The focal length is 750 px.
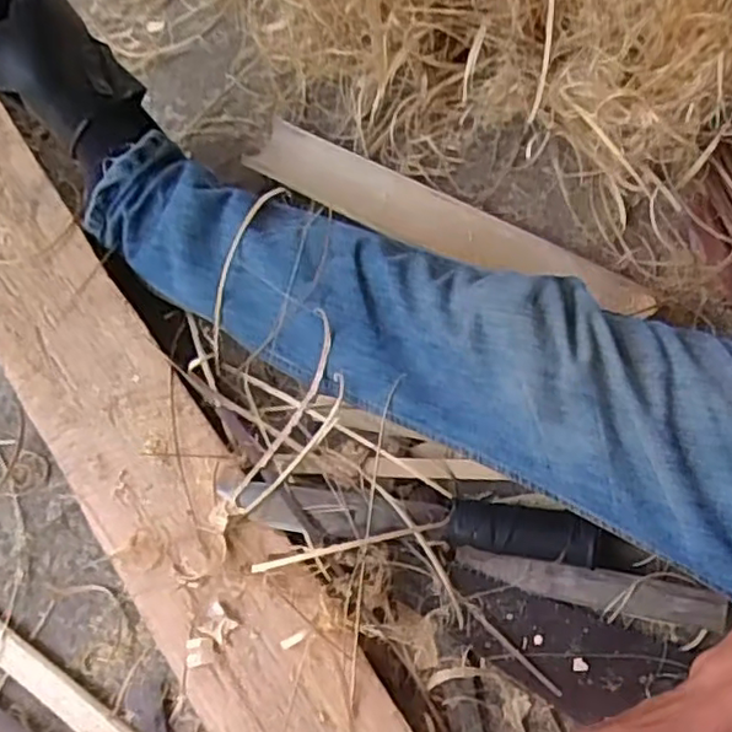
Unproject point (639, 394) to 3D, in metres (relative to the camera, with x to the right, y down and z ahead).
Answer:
(0.184, 0.020, 0.473)

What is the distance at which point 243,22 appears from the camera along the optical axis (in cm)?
90.8

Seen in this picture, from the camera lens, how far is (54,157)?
0.888 meters

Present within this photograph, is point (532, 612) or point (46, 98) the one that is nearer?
point (532, 612)

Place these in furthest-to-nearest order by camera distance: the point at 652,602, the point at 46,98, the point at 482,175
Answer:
the point at 482,175
the point at 46,98
the point at 652,602

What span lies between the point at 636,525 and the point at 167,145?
21.66 inches

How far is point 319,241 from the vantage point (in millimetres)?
673

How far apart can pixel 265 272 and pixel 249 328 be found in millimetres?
53

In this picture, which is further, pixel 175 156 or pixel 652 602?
pixel 175 156

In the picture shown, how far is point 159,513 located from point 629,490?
0.391 m

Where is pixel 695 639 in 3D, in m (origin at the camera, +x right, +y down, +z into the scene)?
(0.273, 0.227, 0.559)

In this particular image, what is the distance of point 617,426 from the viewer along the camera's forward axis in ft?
1.603

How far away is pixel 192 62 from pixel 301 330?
429mm

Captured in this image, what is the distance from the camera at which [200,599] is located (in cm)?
61.1

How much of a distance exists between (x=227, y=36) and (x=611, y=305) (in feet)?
1.734

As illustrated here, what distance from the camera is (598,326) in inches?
19.87

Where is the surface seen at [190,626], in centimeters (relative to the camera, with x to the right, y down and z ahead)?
(-13.3, 21.0, 60.4)

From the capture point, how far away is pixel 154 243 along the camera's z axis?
29.11 inches

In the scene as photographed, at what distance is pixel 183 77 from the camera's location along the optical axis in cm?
92.2

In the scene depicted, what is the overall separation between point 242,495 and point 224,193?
0.276 m

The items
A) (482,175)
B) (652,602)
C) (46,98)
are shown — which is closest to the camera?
(652,602)

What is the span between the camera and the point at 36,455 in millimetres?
754
